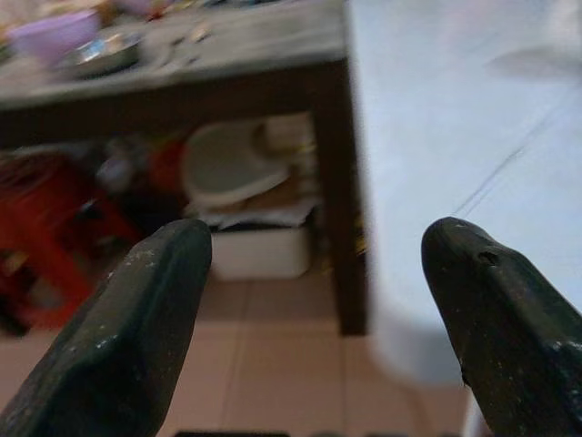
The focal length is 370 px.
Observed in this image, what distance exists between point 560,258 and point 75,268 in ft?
3.472

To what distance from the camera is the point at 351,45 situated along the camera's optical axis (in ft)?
1.469

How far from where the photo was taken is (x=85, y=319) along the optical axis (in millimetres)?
61

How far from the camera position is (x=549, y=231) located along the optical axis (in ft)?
0.556

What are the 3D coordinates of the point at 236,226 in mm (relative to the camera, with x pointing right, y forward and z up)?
(-146, 975, -23)

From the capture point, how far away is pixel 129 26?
2.884 feet

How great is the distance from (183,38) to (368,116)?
498 millimetres

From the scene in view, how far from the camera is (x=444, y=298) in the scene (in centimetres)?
9.1

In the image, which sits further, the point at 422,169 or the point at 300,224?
the point at 300,224

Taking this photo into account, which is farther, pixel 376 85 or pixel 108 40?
pixel 108 40

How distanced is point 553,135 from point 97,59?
1.878 feet

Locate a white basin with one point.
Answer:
(232, 159)

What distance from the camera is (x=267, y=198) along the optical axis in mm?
989

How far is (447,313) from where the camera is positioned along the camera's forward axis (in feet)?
0.291

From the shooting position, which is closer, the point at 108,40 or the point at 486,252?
the point at 486,252

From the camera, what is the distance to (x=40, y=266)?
921 mm

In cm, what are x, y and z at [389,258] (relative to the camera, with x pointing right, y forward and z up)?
(4.5, 17.0, -1.9)

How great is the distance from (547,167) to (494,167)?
1.07 inches
